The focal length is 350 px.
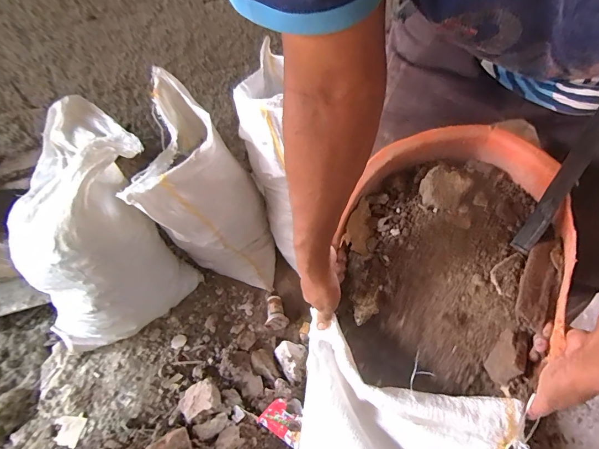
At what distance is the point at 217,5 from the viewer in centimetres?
101.5

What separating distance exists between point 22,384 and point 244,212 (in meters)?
0.72

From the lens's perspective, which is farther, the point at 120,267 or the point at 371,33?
the point at 120,267

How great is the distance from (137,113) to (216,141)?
55.2 centimetres

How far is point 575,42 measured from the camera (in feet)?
0.65

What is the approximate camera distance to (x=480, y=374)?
482mm

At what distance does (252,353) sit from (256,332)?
3.27 inches

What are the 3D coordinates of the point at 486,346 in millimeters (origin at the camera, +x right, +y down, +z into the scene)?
(263, 172, 472)

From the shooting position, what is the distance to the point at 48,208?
27.42 inches

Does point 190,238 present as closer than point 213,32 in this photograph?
Yes

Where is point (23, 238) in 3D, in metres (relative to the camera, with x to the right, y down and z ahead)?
(-0.552, 0.029, 0.735)

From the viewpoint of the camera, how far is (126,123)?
1.18m

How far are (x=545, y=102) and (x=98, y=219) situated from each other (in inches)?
31.75

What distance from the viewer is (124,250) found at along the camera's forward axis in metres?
0.81

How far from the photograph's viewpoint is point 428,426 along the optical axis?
0.45 meters

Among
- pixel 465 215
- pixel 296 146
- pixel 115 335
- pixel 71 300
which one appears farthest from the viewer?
pixel 115 335

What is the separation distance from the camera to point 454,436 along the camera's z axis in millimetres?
443

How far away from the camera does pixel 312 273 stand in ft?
1.50

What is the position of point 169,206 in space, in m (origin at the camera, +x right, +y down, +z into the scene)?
(-0.270, -0.039, 0.747)

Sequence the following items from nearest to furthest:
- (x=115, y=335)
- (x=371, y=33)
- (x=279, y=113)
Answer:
(x=371, y=33)
(x=279, y=113)
(x=115, y=335)

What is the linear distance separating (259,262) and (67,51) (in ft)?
2.58

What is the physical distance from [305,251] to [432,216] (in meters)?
0.21

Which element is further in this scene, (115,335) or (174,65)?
(174,65)
